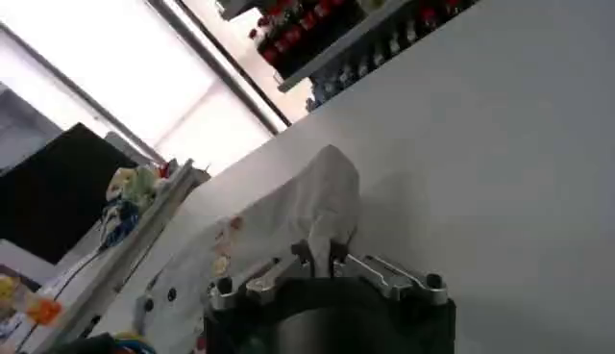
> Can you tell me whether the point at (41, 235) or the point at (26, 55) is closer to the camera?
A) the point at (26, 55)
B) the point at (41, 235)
B)
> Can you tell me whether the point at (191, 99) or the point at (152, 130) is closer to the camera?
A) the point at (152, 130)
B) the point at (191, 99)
B)
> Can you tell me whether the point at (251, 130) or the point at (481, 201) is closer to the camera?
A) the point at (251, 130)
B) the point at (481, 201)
B)
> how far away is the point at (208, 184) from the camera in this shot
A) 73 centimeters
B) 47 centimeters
A)
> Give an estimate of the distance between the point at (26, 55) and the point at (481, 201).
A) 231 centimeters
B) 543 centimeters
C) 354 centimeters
C)
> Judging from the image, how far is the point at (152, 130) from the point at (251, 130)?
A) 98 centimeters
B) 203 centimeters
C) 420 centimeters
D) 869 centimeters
A)
